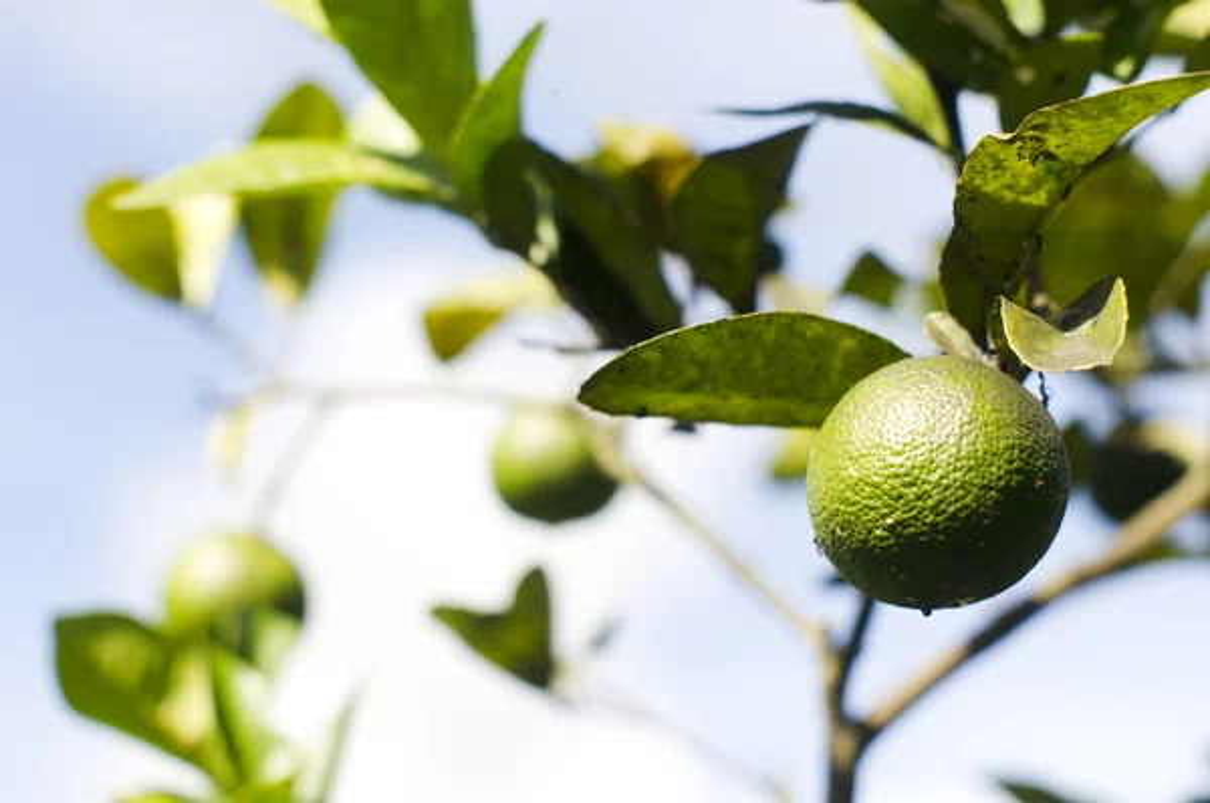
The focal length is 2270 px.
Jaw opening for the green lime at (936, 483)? 5cm.
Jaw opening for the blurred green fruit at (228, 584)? 5cm.
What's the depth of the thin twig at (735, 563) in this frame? 62cm.
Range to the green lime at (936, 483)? 47cm.
